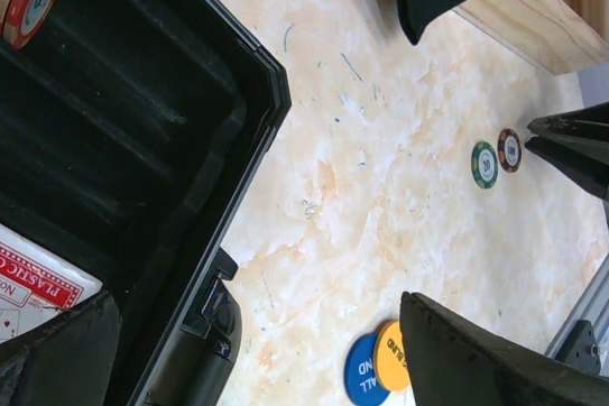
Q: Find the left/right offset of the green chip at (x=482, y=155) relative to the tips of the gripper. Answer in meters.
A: Right by 0.192 meters
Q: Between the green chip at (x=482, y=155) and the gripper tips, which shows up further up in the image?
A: The green chip at (x=482, y=155)
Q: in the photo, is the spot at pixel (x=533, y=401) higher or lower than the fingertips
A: Lower
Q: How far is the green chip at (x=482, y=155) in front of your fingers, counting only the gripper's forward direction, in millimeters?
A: 242 millimeters
